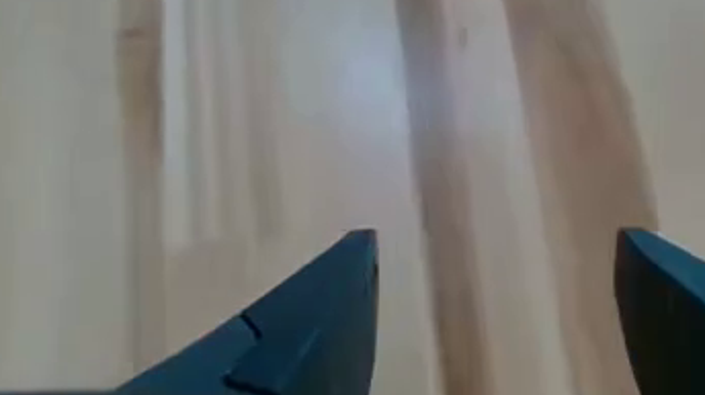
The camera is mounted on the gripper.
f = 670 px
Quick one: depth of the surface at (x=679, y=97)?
Around 0.247 m.
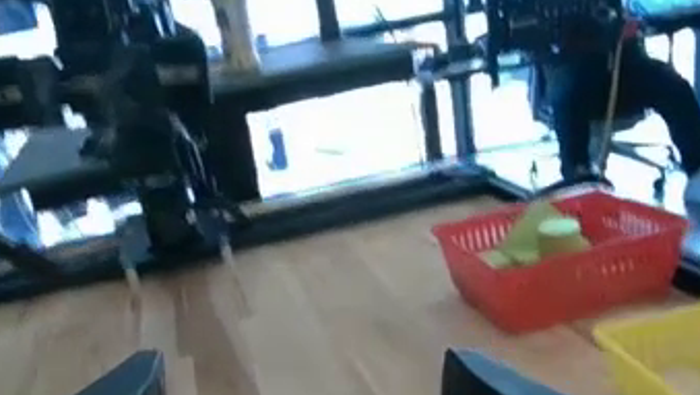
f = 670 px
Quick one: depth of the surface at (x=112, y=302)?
Around 0.636 m.
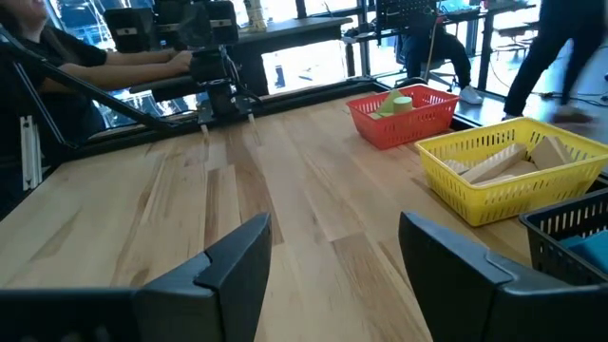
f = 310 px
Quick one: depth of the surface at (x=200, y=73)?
Around 0.641 m.
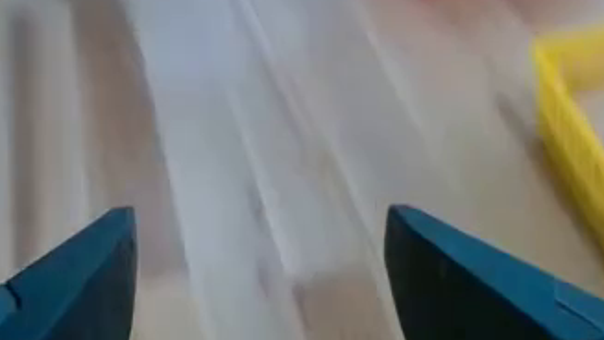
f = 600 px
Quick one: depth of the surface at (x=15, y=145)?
Around 0.325 m.
